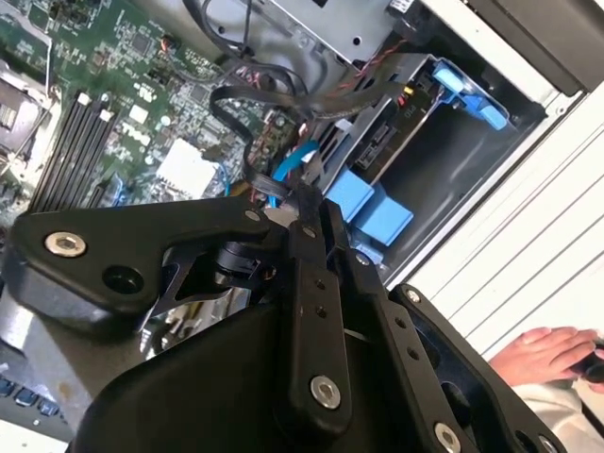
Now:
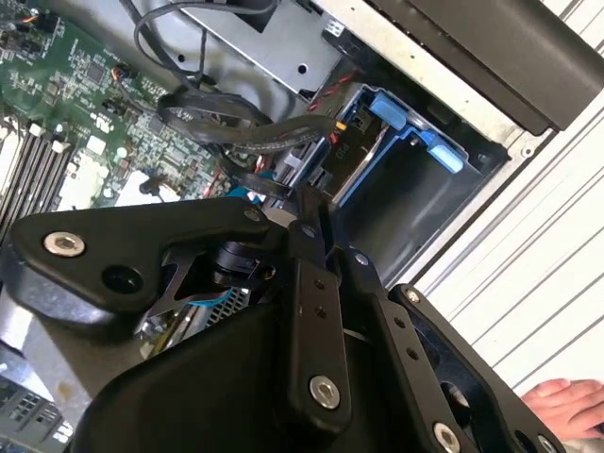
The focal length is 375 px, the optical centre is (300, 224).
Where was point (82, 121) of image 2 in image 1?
[125, 90]
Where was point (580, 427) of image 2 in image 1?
[559, 367]
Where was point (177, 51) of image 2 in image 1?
[218, 23]
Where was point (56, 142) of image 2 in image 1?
[103, 111]
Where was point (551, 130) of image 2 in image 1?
[581, 92]
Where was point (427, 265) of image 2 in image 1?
[472, 207]
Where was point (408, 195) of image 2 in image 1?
[441, 154]
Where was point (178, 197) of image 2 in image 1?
[216, 164]
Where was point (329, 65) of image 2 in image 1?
[380, 38]
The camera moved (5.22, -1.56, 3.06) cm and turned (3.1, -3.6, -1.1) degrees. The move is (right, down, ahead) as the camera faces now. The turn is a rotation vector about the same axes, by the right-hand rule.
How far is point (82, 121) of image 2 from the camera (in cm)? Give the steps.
In image 1: (125, 90)
Lens distortion: small
Without the rotation = (125, 90) rotated by (-3.1, 3.6, 1.1) degrees = (158, 113)
Shift in x = 158 - 82 = 76 px
Pixels from centre = 158 - 300 = -142 px
Depth = (focal length * move right - pixels from centre * move ahead) / shift = (375 * 5.22 - (-142) * 3.06) / 76 = (1957.5 - (-434.52)) / 76 = 2392.02 / 76 = 31.5 cm
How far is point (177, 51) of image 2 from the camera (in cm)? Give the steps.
In image 1: (218, 23)
Lens distortion: small
Without the rotation = (218, 23) rotated by (-3.1, 3.6, 1.1) degrees = (248, 49)
Shift in x = 248 - 177 = 71 px
Pixels from centre = 248 - 300 = -52 px
Depth = (focal length * move right - pixels from centre * move ahead) / shift = (375 * 5.22 - (-52) * 3.06) / 71 = (1957.5 - (-159.12)) / 71 = 2116.62 / 71 = 29.8 cm
